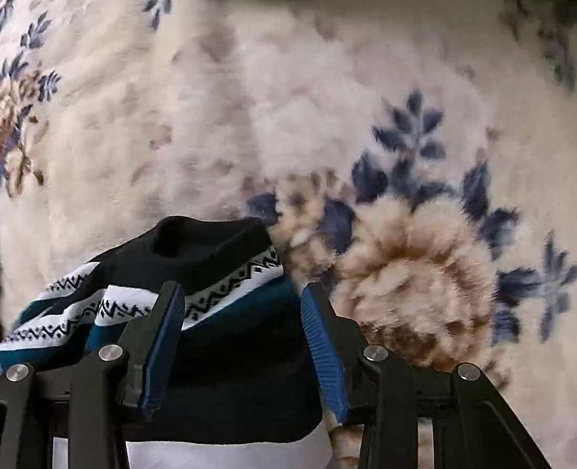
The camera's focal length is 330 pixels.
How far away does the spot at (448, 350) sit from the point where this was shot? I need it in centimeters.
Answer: It's roughly 15.4 cm from the lens.
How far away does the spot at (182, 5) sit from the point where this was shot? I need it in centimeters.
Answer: It's roughly 17.8 cm from the lens.
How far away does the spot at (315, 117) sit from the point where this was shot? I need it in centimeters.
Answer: It's roughly 16.9 cm from the lens.
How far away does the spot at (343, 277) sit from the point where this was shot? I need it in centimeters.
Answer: It's roughly 17.3 cm from the lens.
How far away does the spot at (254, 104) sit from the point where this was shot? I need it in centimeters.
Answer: It's roughly 17.6 cm from the lens.
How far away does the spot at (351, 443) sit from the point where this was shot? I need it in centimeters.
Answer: It's roughly 17.3 cm from the lens.
